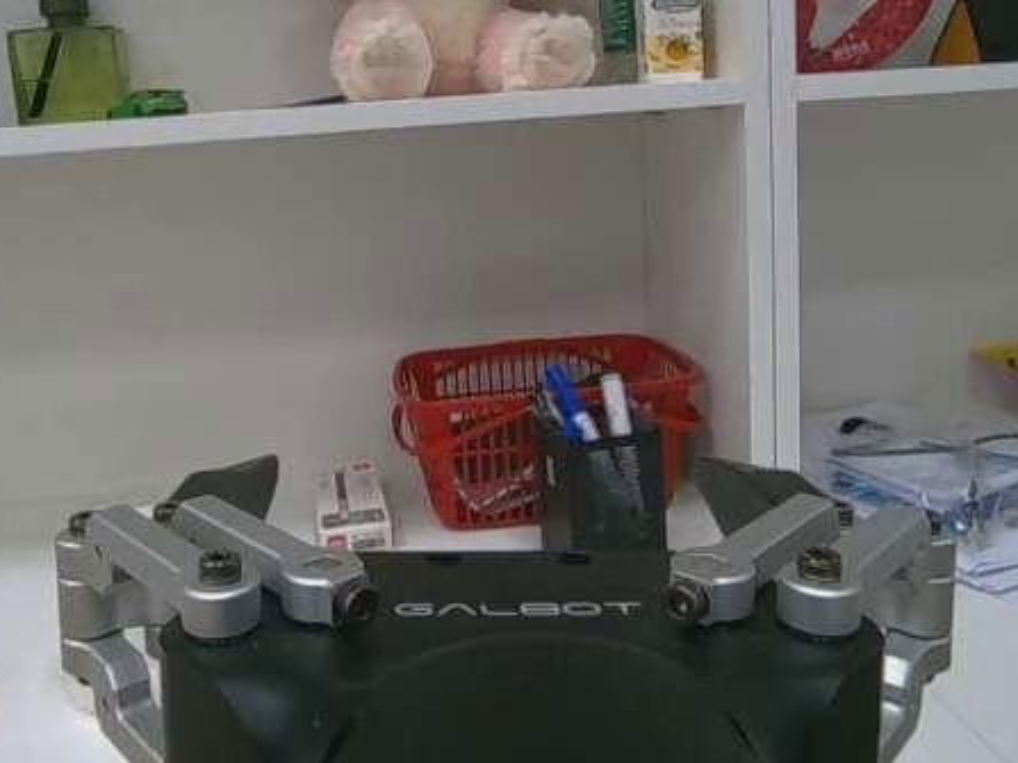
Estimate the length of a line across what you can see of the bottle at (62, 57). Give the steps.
Actual size ≈ 9.5 cm
Edges: (12, 63), (123, 51)
Apparent size = √((123 - 12)² + (63 - 51)²) = 112 px
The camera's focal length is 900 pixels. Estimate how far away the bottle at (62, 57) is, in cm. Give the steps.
Distance from the camera = focal length · actual size / apparent size = 900 · 9.5 / 112 = 76.3 cm
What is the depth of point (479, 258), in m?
0.864
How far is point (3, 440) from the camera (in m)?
0.846
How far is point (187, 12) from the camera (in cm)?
80.6
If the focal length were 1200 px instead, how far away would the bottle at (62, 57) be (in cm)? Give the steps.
Distance from the camera = focal length · actual size / apparent size = 1200 · 9.5 / 112 = 101.8 cm
